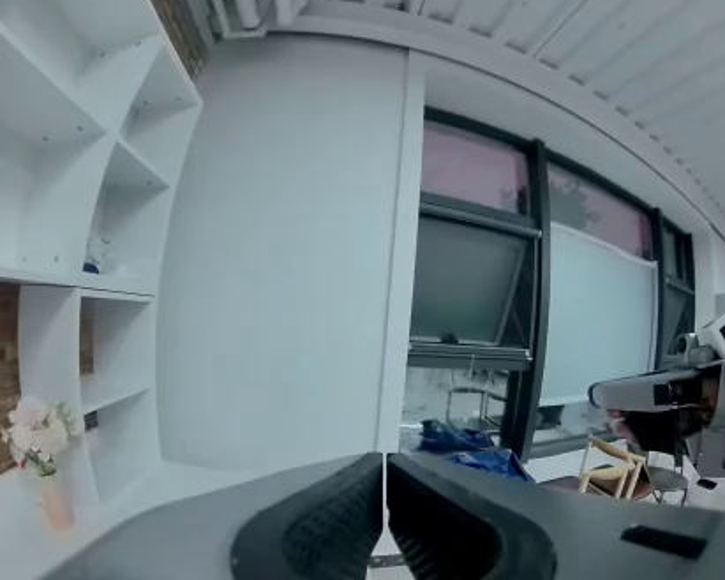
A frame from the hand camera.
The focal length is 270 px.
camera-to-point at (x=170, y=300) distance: 97 centimetres
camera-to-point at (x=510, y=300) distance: 155 centimetres
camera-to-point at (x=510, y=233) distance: 152 centimetres
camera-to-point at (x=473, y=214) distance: 145 centimetres
